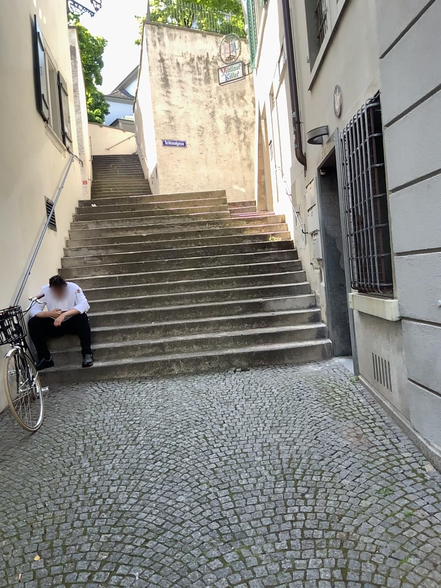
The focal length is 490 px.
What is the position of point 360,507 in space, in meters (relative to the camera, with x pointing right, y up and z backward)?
(0.71, -1.09, -2.49)

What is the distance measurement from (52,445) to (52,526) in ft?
3.67

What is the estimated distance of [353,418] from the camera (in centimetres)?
364

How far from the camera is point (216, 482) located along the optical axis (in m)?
2.90

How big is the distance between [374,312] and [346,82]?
6.09 ft

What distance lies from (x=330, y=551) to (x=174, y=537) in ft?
2.46

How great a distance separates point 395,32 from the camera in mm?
2828

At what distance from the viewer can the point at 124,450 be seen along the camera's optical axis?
346 cm

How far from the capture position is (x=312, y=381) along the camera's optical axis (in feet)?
15.2

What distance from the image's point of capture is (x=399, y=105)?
9.20 ft

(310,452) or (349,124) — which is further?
(349,124)

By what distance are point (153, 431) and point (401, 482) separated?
185 cm

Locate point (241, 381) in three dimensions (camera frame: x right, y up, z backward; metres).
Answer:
(0.20, -0.89, -4.89)

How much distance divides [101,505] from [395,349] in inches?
82.9

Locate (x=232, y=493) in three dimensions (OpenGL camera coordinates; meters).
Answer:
(0.06, -1.13, -2.75)

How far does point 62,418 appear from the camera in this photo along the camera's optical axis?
13.7ft

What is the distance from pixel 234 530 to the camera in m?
2.41

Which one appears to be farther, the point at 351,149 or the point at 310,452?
the point at 351,149

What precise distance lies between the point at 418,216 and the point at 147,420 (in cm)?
257

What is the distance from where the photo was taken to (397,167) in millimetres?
2928
